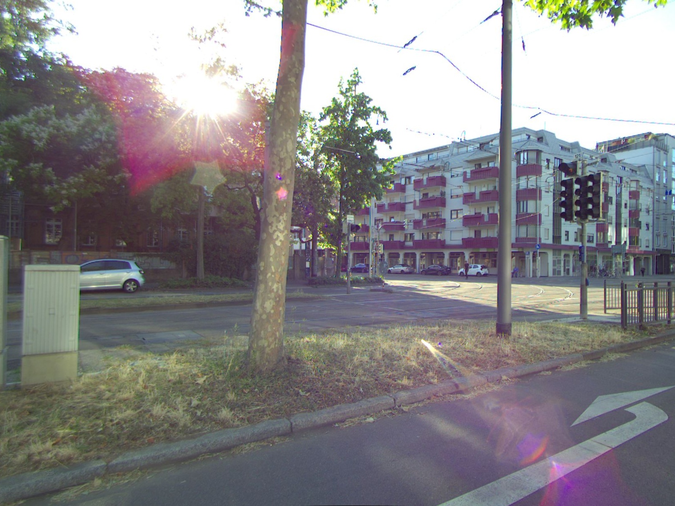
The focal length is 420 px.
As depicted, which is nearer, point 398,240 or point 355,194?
point 355,194

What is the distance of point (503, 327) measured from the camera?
6.96m

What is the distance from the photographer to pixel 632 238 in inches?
2480

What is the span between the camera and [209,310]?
12.1 m

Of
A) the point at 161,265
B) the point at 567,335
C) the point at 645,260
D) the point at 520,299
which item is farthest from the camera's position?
the point at 645,260

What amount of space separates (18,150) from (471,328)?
93.2 feet

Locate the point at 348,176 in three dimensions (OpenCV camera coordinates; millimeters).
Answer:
(733, -4749, 27044)

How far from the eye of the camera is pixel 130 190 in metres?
29.0

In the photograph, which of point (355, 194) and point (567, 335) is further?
point (355, 194)

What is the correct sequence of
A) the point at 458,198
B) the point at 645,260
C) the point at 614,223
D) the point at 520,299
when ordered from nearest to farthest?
the point at 520,299
the point at 458,198
the point at 614,223
the point at 645,260

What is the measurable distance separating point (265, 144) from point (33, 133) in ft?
67.3

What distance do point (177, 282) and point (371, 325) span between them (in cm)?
1600

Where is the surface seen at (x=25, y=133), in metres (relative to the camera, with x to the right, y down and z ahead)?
(-14.32, -5.28, 19.81)

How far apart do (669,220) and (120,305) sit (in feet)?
302

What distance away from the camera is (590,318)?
951cm

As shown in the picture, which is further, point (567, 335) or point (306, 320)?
point (306, 320)

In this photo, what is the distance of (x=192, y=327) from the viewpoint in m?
9.30

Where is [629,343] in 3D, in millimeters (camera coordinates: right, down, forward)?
(5114, 1519, 7049)

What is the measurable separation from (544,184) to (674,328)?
47009mm

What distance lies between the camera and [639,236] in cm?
6625

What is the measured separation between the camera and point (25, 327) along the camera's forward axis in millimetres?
4237

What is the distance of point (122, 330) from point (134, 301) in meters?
4.23

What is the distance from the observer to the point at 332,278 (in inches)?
1052
